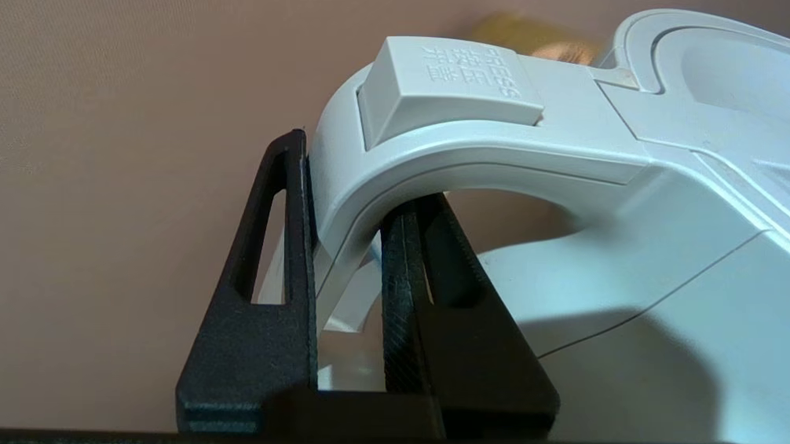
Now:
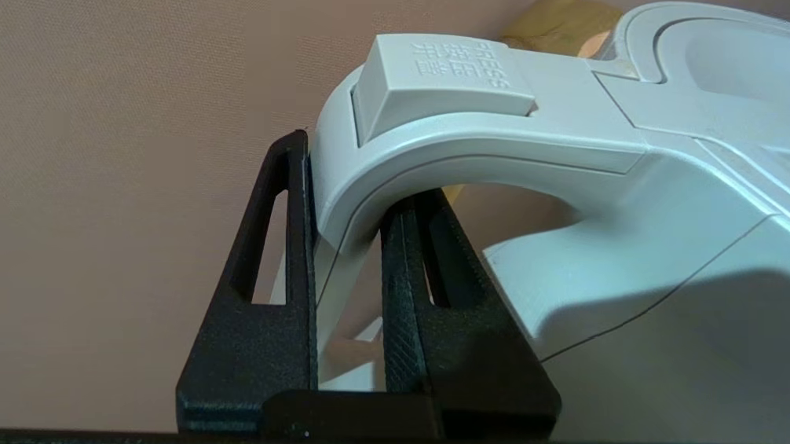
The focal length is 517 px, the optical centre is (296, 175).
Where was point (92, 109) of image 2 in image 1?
[54, 63]
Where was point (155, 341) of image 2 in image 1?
[89, 307]
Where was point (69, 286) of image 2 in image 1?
[6, 242]
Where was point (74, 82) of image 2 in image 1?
[39, 33]
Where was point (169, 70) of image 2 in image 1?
[138, 34]
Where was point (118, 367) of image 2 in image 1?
[47, 330]
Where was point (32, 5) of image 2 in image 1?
out of view
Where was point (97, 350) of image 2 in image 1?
[27, 311]
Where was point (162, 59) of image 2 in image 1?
[132, 22]
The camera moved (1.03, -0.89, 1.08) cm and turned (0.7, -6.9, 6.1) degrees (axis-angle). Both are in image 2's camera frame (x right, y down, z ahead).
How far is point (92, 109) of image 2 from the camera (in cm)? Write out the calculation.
Same point in image 1: (54, 63)
Lens distortion: small
Corrected for the turn = (54, 63) rotated by (-0.7, 6.9, -6.1) degrees = (117, 97)
Disparity in x = 117 − 92 = 25 px
Pixels from centre = 117 − 296 = -179 px
Depth = (focal length × move right − pixels from centre × move ahead) ÷ disparity = (517 × 1.03 − (-179) × 1.08) ÷ 25 = (532.51 − (-193.32)) ÷ 25 = 725.83 ÷ 25 = 29.0 cm
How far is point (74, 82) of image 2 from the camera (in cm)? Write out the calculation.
Same point in image 1: (39, 33)
Lens distortion: small
Corrected for the turn = (39, 33) rotated by (-0.7, 6.9, -6.1) degrees = (101, 70)
Disparity in x = 101 − 74 = 27 px
Pixels from centre = 101 − 296 = -195 px
Depth = (focal length × move right − pixels from centre × move ahead) ÷ disparity = (517 × 1.03 − (-195) × 1.08) ÷ 27 = (532.51 − (-210.6)) ÷ 27 = 743.11 ÷ 27 = 27.5 cm
